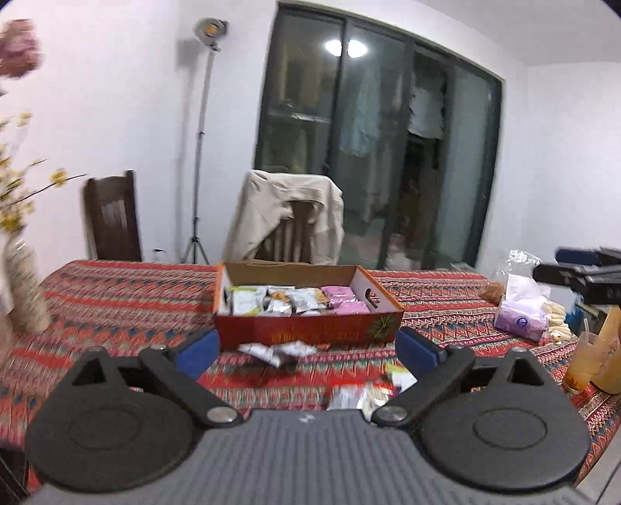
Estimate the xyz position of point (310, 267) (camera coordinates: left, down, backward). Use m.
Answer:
(-0.006, 0.019, -0.668)

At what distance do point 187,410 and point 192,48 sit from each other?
6.811 ft

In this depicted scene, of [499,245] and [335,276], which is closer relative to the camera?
[335,276]

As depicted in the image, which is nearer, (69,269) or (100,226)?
(69,269)

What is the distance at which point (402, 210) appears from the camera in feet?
9.564

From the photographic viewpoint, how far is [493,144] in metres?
2.315

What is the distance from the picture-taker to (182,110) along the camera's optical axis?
5.094 ft

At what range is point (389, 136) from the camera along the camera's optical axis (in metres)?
2.222

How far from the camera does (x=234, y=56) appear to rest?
1570 millimetres

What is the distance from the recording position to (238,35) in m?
1.523

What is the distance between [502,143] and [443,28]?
4.211ft

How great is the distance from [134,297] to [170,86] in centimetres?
137.0

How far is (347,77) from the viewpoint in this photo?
195.4 cm

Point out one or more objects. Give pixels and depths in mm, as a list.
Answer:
- tissue pack (519, 317): 540 mm
- cardboard box (308, 324): 454 mm
- patterned tablecloth (116, 295): 528 mm

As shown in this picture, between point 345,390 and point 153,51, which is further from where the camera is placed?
point 153,51

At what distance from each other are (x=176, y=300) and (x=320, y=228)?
3.243ft

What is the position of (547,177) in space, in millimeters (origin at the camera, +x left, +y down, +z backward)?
(-2356, -803, -2042)

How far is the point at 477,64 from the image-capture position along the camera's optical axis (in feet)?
6.368
